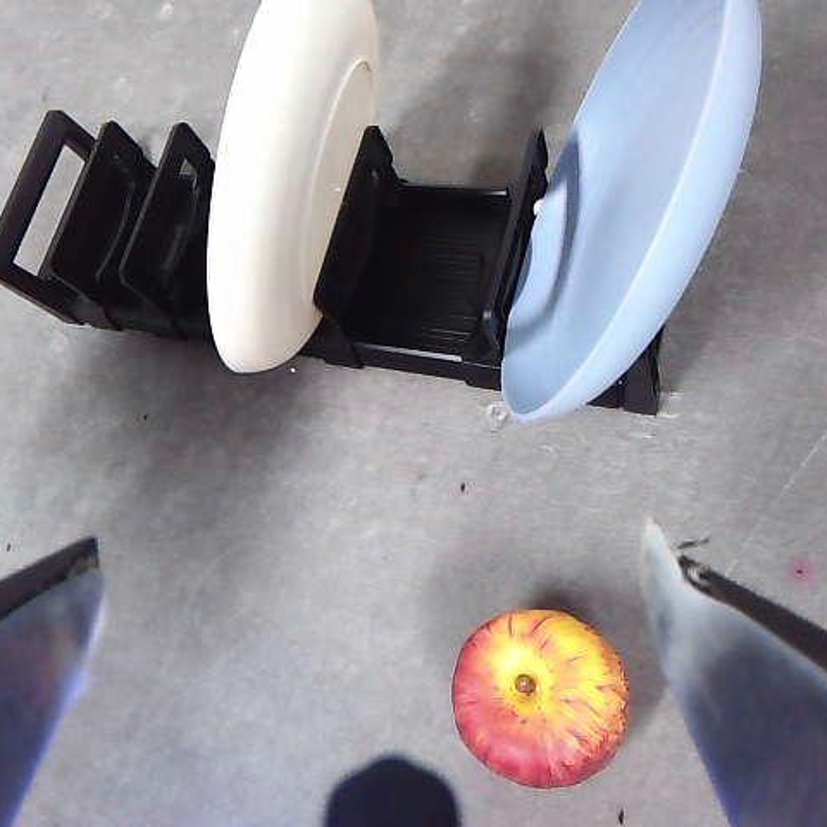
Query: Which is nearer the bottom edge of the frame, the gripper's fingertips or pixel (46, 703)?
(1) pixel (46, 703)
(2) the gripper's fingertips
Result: (1)
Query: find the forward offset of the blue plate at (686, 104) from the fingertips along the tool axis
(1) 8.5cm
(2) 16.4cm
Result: (2)
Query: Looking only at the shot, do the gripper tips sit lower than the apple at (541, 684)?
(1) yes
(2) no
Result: (2)
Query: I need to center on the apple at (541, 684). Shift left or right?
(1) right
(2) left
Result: (1)
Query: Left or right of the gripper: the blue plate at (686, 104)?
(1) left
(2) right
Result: (2)
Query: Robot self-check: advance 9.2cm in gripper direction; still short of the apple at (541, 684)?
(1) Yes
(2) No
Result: (1)
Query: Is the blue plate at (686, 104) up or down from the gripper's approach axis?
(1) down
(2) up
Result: (2)
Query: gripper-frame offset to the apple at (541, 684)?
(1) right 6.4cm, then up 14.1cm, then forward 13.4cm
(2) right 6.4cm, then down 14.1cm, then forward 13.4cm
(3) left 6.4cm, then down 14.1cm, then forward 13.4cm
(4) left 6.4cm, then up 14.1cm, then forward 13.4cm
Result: (2)
